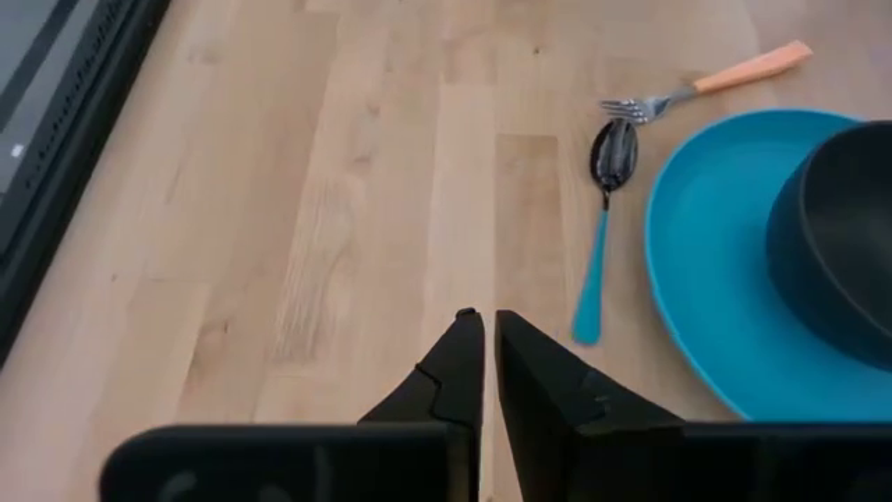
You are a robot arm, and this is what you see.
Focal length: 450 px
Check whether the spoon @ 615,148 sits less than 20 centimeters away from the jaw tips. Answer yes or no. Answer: No.
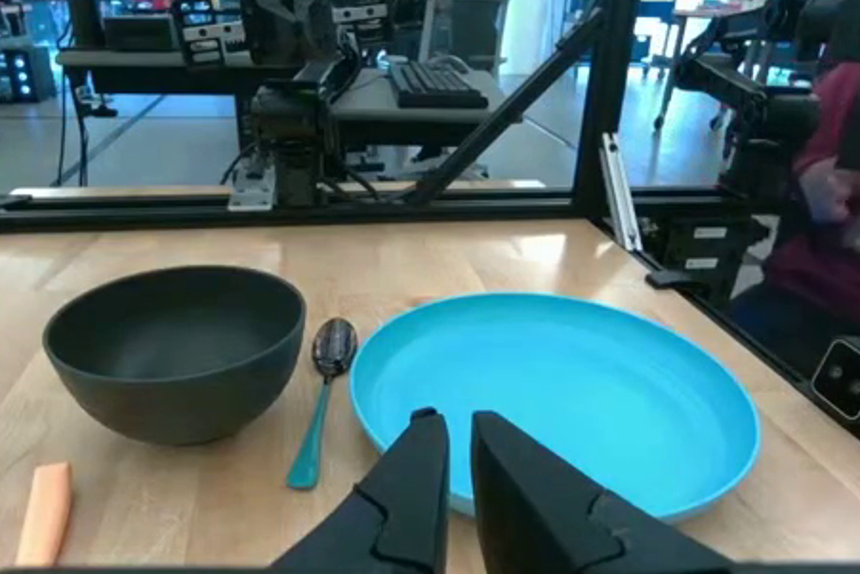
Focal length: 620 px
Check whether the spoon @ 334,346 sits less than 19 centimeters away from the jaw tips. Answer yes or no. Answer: No.
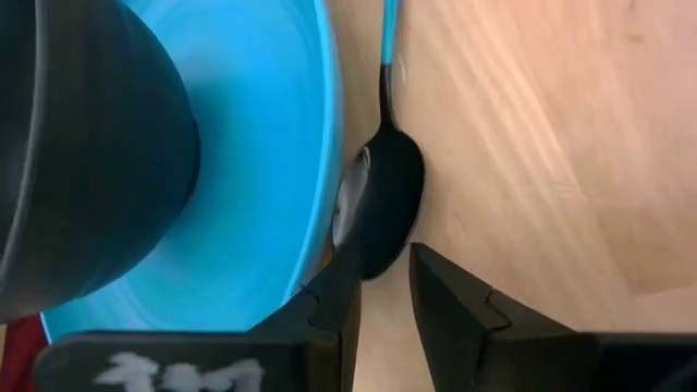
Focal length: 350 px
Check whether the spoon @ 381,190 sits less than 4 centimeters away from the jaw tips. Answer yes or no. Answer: Yes.
